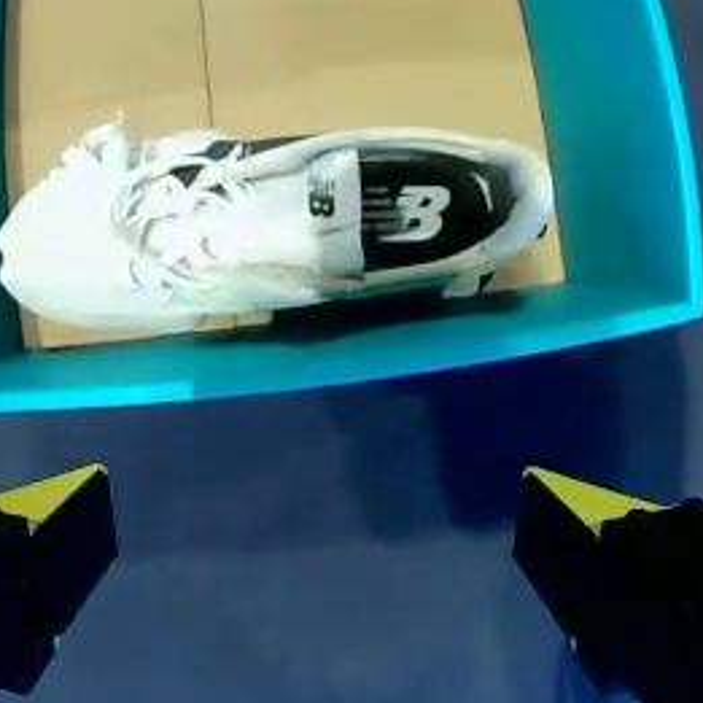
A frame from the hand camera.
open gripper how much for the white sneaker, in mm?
About 72 millimetres
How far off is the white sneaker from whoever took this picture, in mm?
About 251 millimetres
